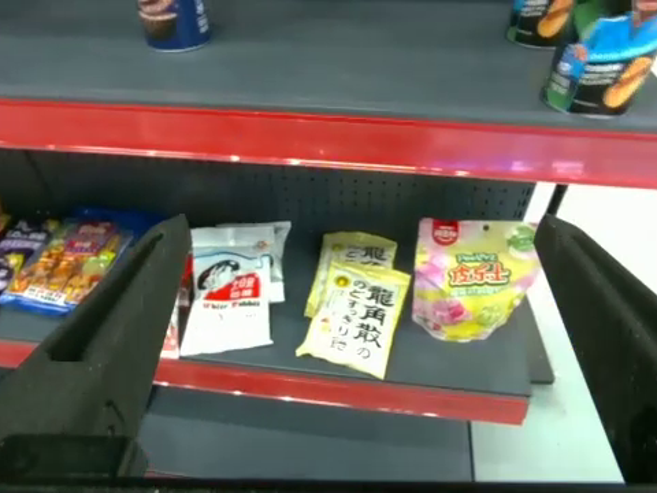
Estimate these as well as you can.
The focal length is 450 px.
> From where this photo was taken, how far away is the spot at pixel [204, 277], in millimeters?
736
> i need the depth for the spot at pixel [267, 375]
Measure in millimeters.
673
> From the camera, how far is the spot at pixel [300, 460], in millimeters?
986
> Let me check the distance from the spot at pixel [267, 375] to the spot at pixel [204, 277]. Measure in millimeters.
191
